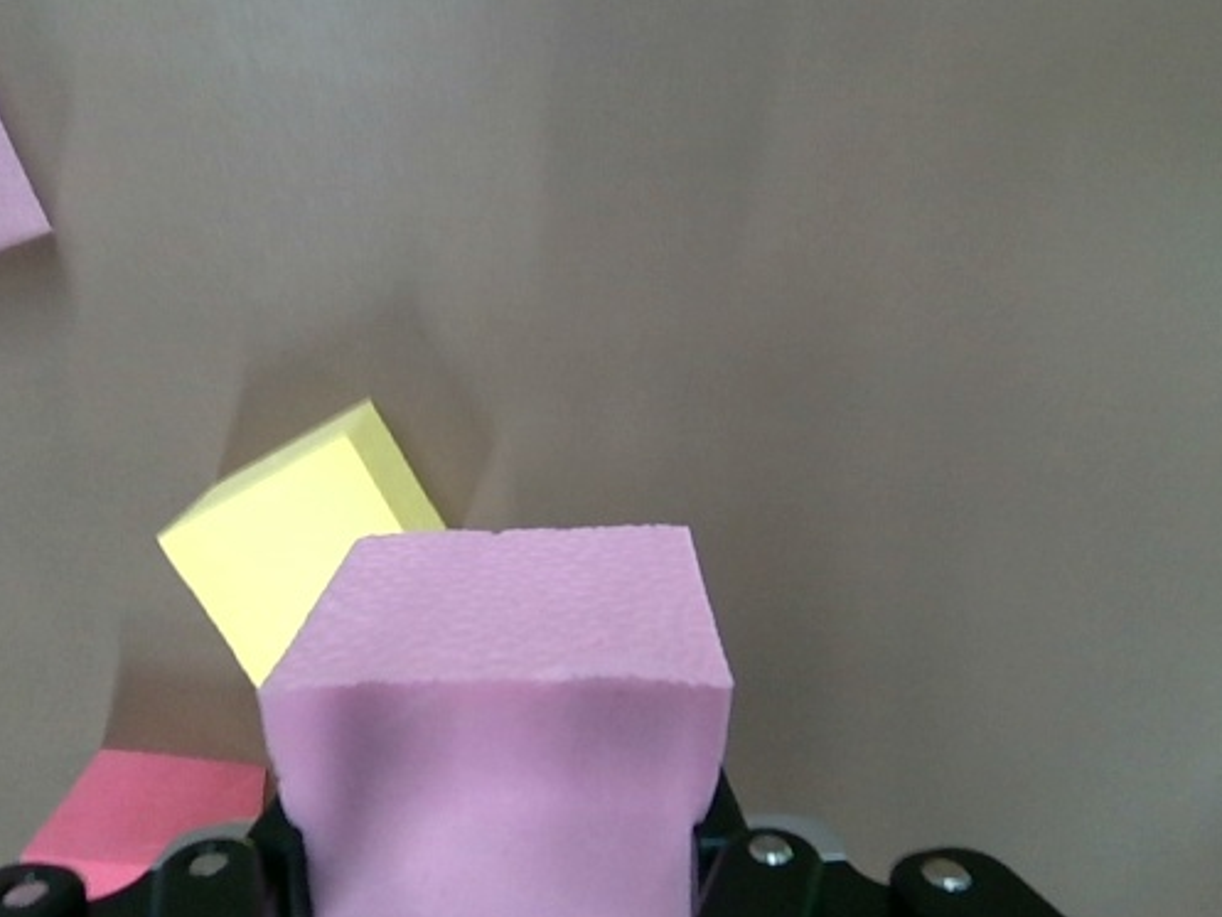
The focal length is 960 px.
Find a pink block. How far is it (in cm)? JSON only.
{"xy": [497, 706], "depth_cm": 12.1}
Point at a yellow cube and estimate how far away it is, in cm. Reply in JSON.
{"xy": [261, 547], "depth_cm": 26.9}
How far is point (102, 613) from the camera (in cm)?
33.0
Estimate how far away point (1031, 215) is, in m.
0.332
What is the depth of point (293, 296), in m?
0.315
